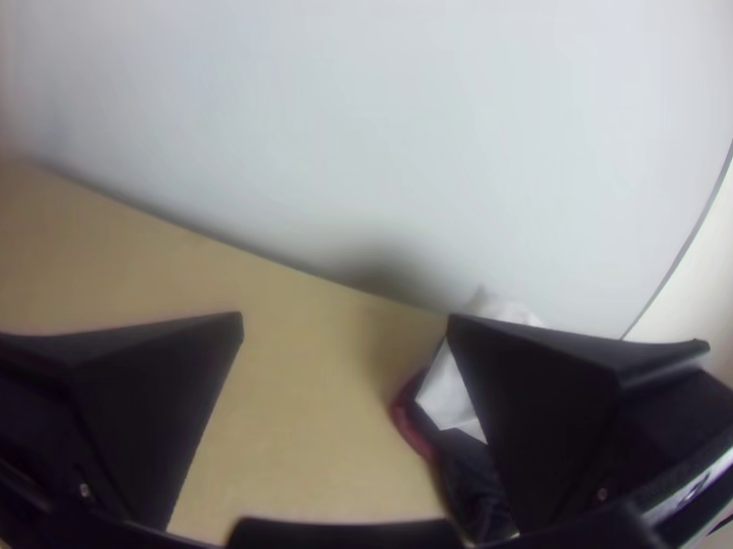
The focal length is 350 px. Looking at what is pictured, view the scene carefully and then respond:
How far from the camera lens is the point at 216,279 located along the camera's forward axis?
478 millimetres

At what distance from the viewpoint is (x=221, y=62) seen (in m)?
0.472

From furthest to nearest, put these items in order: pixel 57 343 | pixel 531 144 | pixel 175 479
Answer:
pixel 531 144
pixel 175 479
pixel 57 343

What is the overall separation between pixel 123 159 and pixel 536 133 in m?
0.825

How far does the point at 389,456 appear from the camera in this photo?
345mm

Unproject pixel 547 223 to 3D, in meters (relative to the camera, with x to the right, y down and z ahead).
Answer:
(0.320, -0.082, 0.555)

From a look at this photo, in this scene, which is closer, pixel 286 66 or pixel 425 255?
pixel 286 66

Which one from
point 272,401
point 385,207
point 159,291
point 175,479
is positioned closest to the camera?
point 175,479

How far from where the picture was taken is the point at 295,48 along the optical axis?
1.470 feet

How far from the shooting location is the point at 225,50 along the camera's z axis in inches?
18.02

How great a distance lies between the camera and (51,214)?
0.445 m

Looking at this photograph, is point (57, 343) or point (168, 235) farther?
point (168, 235)

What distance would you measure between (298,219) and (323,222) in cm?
4.7

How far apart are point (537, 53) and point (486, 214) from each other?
0.925ft

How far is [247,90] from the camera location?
0.500 meters

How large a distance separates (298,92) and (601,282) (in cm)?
67.8

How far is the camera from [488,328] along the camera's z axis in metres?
0.088

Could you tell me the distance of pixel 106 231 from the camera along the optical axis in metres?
0.470

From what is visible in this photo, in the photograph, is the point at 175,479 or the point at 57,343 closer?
the point at 57,343

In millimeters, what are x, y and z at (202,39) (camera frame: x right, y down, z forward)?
(-279, -395, 446)

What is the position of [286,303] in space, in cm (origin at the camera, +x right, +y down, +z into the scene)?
(-11.2, 4.2, 48.4)

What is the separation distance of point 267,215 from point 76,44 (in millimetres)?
637

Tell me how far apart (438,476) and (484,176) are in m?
0.441
